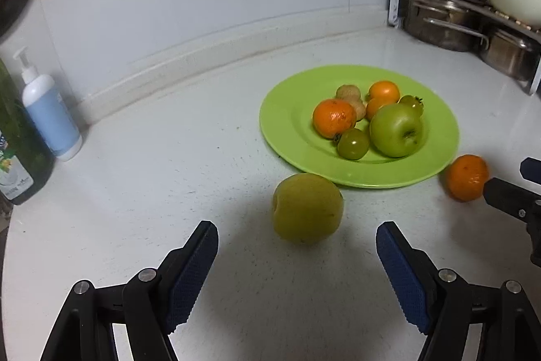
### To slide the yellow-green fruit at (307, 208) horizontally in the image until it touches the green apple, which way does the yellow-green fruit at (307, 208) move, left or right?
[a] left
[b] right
[b]

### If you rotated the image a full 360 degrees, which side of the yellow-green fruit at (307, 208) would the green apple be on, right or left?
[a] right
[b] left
[a]

